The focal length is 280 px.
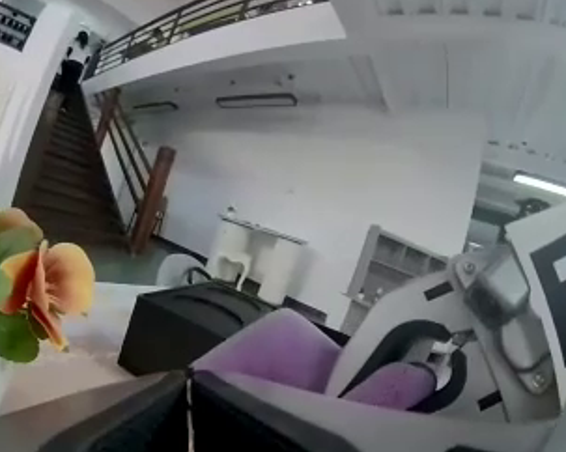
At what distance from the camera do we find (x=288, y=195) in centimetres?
350.1

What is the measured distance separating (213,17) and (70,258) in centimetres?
423.3

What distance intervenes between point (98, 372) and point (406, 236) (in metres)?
3.089

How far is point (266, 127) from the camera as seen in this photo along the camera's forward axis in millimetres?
3760

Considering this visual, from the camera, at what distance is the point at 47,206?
2129 millimetres

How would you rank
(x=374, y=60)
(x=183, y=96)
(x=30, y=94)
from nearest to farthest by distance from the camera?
(x=30, y=94)
(x=374, y=60)
(x=183, y=96)

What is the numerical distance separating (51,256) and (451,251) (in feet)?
10.500

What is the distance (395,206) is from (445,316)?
10.099 ft

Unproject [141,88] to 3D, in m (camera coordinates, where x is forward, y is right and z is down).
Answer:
(4.194, -2.314, -2.455)

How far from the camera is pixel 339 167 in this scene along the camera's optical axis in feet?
10.865

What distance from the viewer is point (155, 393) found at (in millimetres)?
81

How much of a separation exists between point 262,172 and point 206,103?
1.647 meters

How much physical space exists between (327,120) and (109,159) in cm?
319.3

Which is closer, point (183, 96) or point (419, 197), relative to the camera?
point (419, 197)

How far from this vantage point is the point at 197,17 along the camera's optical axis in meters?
3.229

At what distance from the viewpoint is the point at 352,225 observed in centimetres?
317.5

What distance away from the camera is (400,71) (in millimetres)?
2609

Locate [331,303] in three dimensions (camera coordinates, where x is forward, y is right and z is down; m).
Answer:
(3.128, 0.547, 0.833)

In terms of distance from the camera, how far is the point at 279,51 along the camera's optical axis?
96.25 inches

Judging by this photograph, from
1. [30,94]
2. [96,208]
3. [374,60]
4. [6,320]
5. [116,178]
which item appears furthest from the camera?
[116,178]

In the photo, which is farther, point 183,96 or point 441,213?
point 183,96

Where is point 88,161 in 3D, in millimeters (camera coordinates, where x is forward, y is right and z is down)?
(3137, -2546, -919)

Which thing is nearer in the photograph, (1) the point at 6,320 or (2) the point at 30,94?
(1) the point at 6,320
